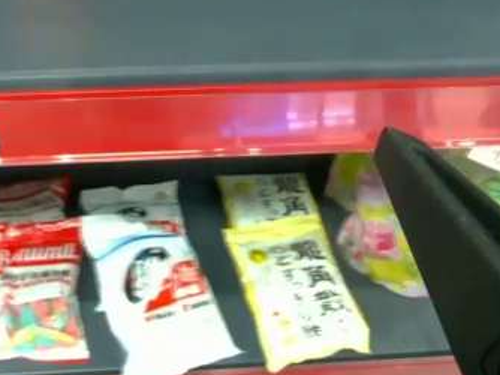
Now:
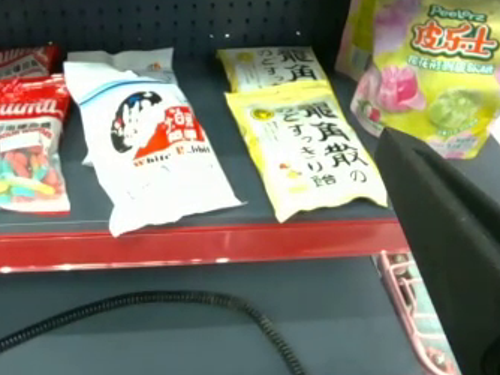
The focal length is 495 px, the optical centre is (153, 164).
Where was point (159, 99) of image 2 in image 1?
[167, 255]
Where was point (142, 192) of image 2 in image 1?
[153, 344]
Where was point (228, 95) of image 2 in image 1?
[227, 231]
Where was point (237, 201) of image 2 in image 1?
[235, 350]
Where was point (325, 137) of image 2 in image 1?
[314, 282]
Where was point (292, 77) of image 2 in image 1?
[286, 210]
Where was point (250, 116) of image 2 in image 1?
[247, 257]
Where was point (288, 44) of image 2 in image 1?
[282, 170]
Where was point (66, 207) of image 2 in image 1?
[85, 355]
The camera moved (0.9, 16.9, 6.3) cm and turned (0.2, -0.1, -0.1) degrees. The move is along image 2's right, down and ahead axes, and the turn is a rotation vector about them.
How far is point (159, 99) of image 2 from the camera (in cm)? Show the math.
In image 1: (167, 255)
Lens distortion: small
Corrected for the turn = (167, 255) rotated by (-0.2, 0.1, 0.1) degrees = (168, 257)
Shift in y = 257 - 99 = 158 px
Pixels from centre = 257 - 164 = 93 px
Depth = (focal length * move down - pixels from centre * move ahead) / shift = (495 * 16.9 - 93 * 6.3) / 158 = (8365.5 - 585.9) / 158 = 7779.6 / 158 = 49.2 cm
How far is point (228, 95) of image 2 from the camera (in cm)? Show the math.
In image 1: (227, 231)
Lens distortion: small
Corrected for the turn = (227, 231) rotated by (-0.2, 0.1, 0.1) degrees = (228, 233)
Shift in y = 233 - 95 = 138 px
Pixels from centre = 233 - 164 = 69 px
Depth = (focal length * move down - pixels from centre * move ahead) / shift = (495 * 16.9 - 69 * 6.3) / 138 = (8365.5 - 434.7) / 138 = 7930.8 / 138 = 57.5 cm
